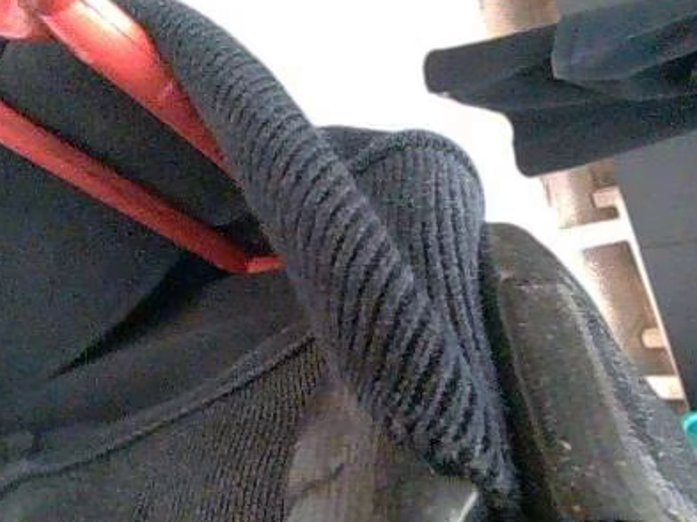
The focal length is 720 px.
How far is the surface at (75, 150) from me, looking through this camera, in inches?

4.3 inches

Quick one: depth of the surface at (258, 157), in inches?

2.7 inches

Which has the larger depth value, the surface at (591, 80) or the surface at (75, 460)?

the surface at (591, 80)

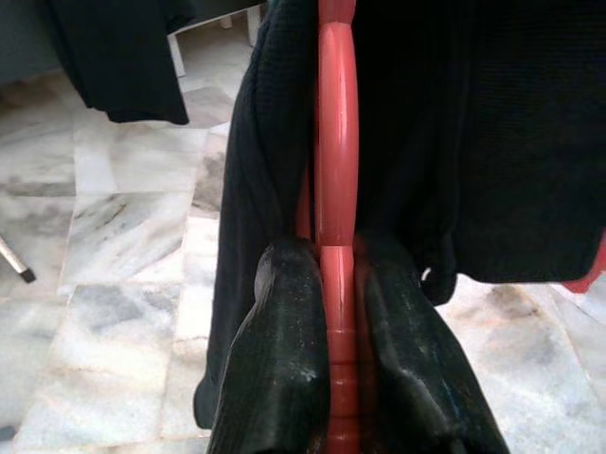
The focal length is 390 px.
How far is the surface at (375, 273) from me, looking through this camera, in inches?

2.9 inches

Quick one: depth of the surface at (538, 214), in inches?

4.7 inches

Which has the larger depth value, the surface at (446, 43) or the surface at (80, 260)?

the surface at (80, 260)

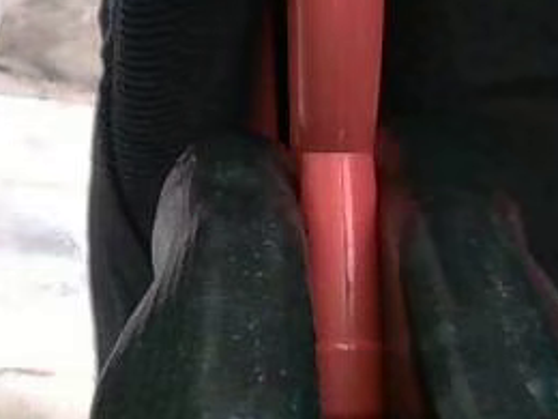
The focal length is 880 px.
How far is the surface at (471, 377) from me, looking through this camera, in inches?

2.4 inches

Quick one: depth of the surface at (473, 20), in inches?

4.2 inches

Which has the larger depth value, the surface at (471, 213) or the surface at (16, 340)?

the surface at (16, 340)

